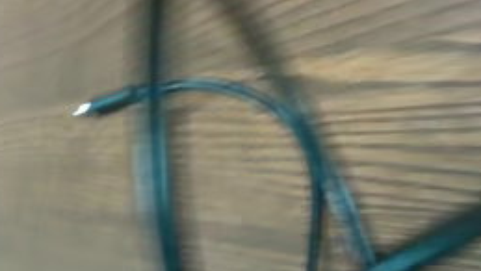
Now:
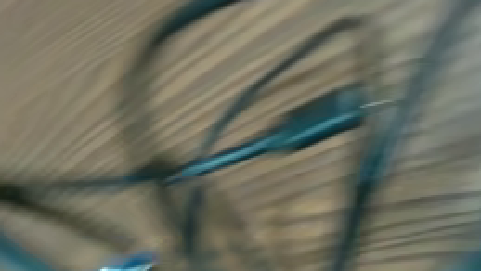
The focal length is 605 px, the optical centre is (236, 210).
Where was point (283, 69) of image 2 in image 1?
out of view
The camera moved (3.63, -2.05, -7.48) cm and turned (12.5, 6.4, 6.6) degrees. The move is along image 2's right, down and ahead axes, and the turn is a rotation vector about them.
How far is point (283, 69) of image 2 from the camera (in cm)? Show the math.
Same point in image 1: out of view, so can't triangulate
Estimated depth ≈ 28.8 cm
